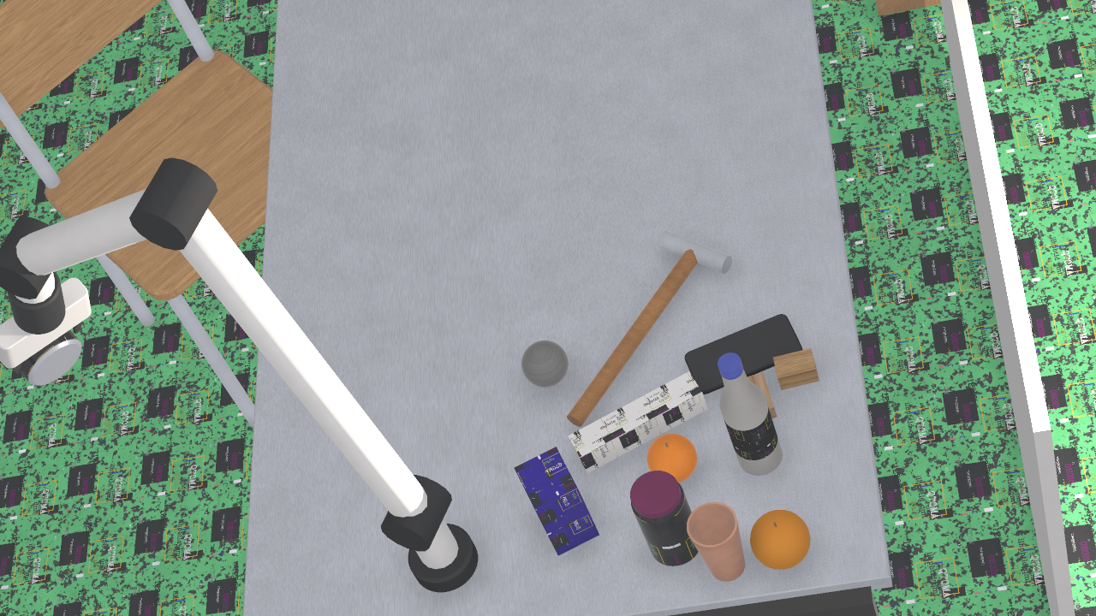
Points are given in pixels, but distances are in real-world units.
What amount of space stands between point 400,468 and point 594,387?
383mm

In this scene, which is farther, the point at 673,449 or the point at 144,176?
the point at 144,176

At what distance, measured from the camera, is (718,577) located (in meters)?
2.899

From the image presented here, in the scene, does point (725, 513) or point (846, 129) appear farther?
point (846, 129)

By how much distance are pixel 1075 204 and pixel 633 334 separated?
1333 mm

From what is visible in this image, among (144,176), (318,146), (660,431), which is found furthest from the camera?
(144,176)

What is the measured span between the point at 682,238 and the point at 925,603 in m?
0.911

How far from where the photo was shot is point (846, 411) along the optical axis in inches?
118.32

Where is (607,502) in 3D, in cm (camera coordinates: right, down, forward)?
(8.1, 26.4, 301.7)

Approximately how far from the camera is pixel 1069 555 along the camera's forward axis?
3.727 m

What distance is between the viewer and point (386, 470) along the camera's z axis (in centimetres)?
280.4

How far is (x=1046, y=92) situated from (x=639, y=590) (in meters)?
1.788

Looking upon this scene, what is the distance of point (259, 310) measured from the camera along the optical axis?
2.554m

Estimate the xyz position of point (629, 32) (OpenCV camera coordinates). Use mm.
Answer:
(128, -432, 3502)

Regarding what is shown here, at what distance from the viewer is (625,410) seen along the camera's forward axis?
3.040 meters

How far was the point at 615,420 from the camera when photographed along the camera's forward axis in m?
3.034

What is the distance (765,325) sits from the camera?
10.201 ft
